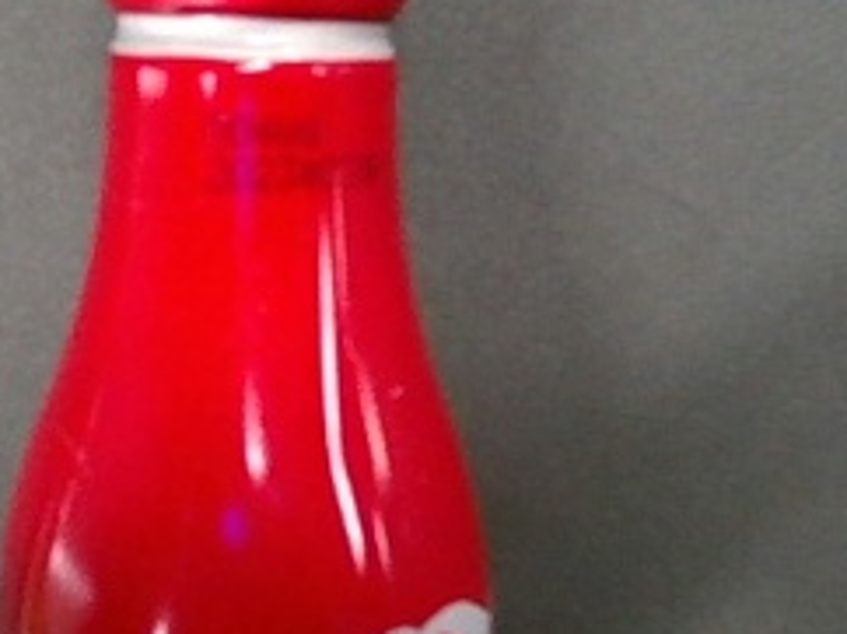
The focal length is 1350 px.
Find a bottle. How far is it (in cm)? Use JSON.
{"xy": [239, 576], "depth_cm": 11.0}
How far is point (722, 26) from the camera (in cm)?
15.0
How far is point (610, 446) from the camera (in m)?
0.160
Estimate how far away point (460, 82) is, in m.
0.153
